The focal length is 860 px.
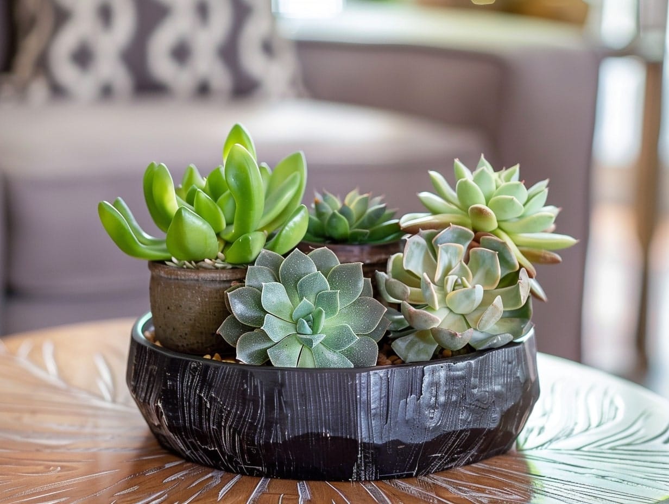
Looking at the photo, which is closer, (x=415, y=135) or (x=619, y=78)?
(x=415, y=135)

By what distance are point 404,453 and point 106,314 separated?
33.7 inches

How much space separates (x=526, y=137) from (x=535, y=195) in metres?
0.98

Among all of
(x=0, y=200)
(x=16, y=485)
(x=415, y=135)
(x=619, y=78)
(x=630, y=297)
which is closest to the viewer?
(x=16, y=485)

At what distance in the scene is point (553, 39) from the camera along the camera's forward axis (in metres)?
1.62

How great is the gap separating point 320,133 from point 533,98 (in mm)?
392

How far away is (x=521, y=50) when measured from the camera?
1.50 meters

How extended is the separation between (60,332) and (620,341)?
164cm

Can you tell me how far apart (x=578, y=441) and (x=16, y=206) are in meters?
0.87

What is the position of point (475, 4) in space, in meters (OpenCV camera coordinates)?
(0.46, -0.80, 2.77)

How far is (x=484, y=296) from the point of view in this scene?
0.54 metres

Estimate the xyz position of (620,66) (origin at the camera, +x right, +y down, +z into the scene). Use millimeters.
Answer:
(973, -630, 2910)

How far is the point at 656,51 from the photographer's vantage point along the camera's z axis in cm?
189

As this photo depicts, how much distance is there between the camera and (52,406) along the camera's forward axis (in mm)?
651

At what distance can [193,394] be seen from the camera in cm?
52

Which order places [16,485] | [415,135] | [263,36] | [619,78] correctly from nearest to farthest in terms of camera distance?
[16,485], [415,135], [263,36], [619,78]

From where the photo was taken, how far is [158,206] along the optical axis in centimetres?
57

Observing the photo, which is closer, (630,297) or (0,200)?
(0,200)

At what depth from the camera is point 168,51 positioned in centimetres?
166

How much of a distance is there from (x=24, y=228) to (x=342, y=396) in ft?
2.72

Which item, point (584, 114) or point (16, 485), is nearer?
point (16, 485)

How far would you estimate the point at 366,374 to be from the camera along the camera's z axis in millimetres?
489

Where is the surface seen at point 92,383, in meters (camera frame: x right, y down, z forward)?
(-0.20, 0.11, 0.70)
